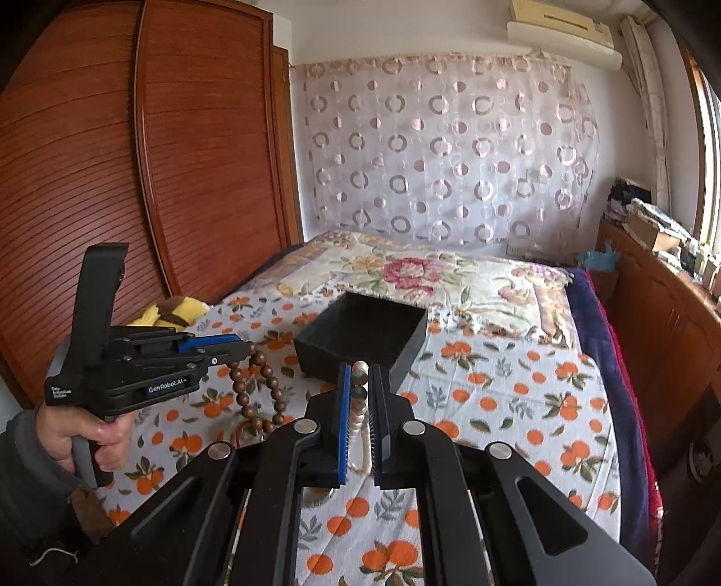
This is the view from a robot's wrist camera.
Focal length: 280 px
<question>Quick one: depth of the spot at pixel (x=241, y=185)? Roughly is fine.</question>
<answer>107 centimeters.</answer>
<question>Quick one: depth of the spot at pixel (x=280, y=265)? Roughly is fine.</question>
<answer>119 centimeters.</answer>
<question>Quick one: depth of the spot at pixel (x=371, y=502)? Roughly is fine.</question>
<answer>20 centimeters.</answer>
